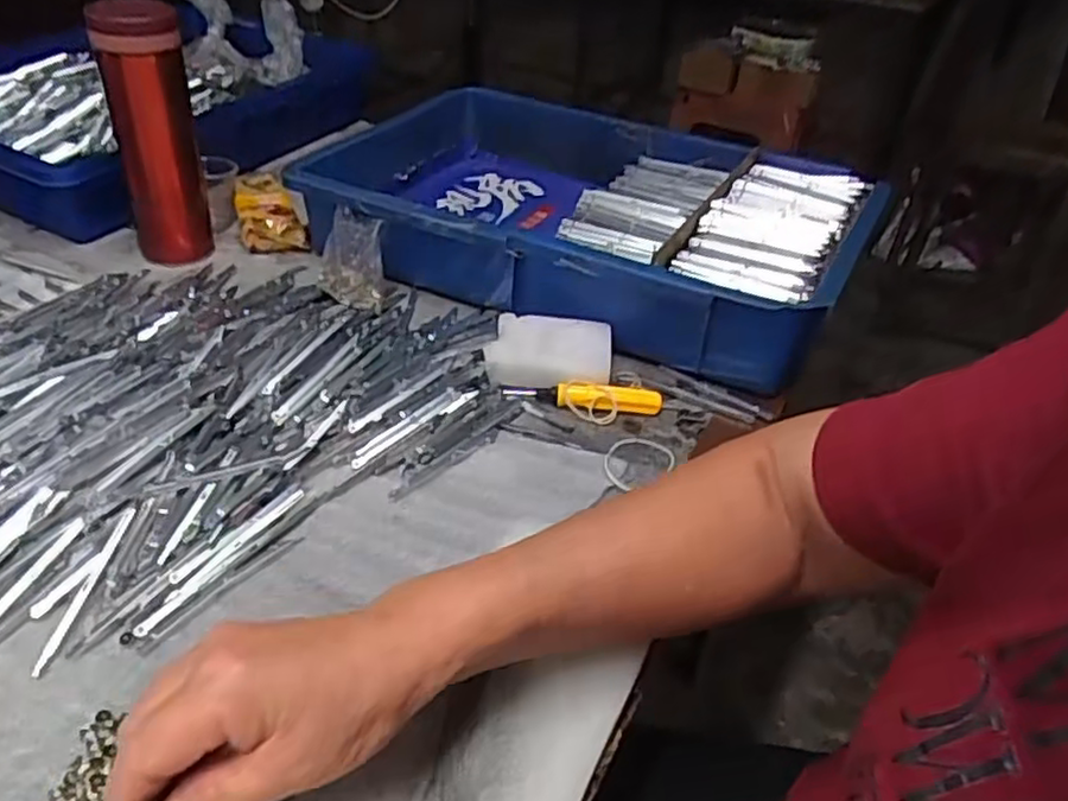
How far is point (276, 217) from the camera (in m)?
0.70
